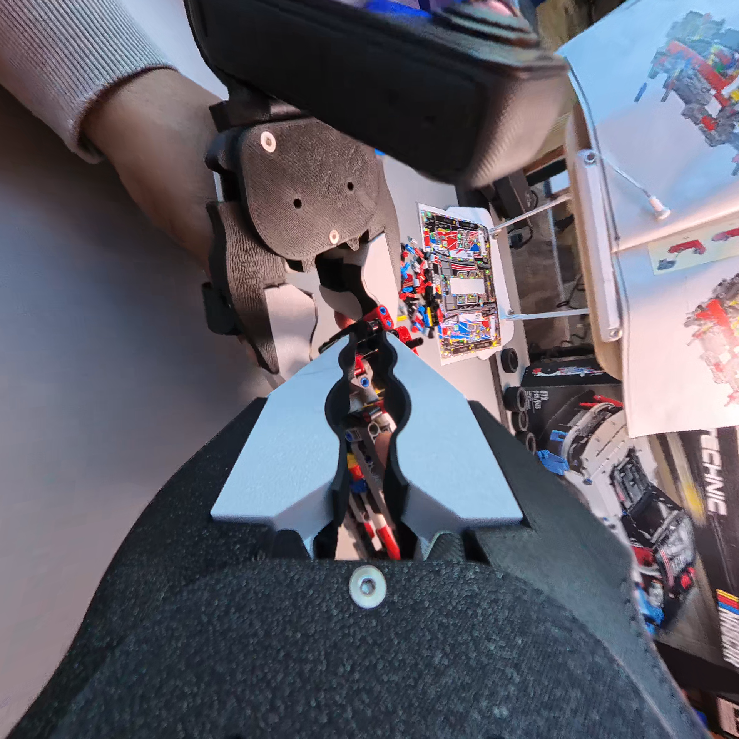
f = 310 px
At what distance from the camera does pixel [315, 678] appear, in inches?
about 1.6 inches
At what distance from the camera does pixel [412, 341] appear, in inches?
about 6.6 inches
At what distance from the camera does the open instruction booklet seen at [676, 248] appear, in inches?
about 12.9 inches
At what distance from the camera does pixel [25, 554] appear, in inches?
about 5.6 inches
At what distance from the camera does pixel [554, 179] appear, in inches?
about 122.0 inches
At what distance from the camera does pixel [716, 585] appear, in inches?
about 16.1 inches
